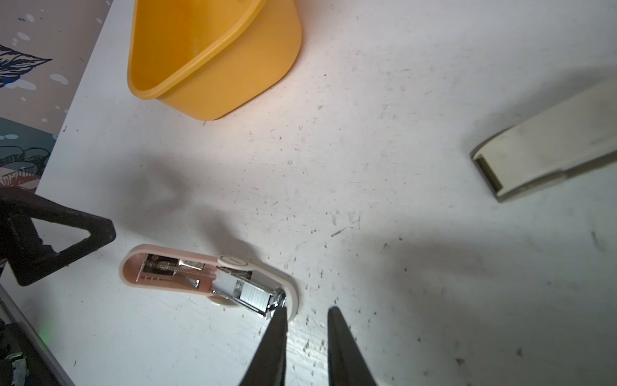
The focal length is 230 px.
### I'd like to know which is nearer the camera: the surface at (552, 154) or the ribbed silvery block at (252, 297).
the surface at (552, 154)

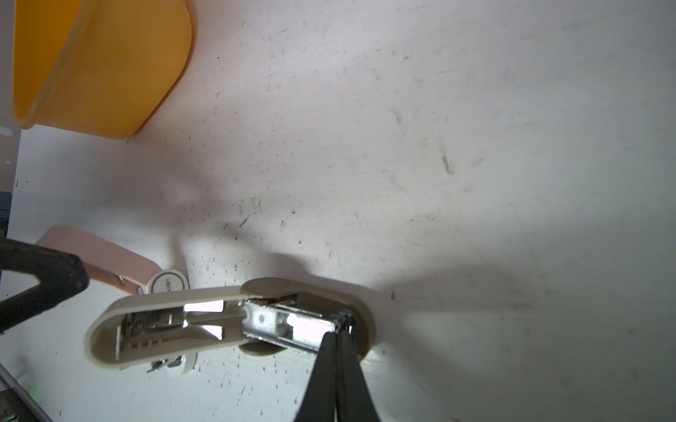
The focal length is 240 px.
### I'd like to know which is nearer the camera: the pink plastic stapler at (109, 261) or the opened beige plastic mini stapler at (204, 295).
the opened beige plastic mini stapler

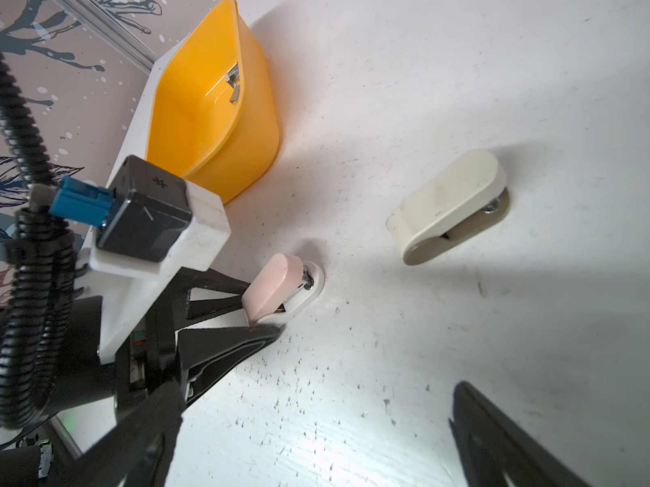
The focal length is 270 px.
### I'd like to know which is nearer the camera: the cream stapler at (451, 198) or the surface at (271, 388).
the cream stapler at (451, 198)

